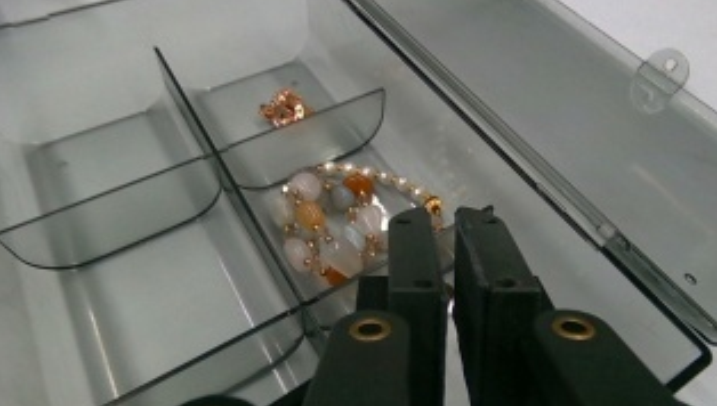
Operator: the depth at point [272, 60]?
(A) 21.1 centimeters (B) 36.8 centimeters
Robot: A
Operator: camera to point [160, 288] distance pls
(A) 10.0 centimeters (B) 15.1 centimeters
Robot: B
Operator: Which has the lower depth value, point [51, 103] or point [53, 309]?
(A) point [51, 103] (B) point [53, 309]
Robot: B
